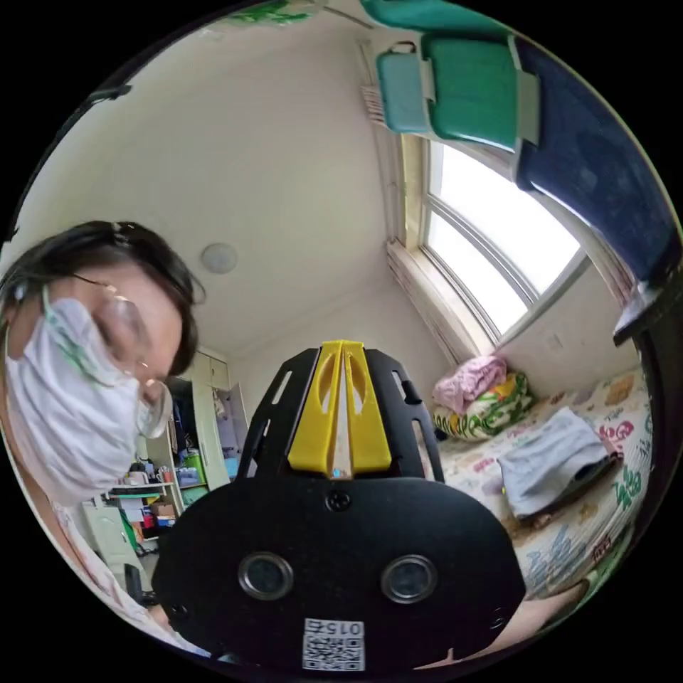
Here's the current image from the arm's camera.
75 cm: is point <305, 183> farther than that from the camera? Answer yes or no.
Yes

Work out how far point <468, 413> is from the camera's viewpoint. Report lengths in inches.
Close to 61.8 in.

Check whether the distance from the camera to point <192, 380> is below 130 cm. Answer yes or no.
No

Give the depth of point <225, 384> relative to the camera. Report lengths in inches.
About 150.6 in.

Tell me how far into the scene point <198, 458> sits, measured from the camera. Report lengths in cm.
Looks like 241.4 cm.

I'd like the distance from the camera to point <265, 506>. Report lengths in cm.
Somewhere near 4.2 cm.

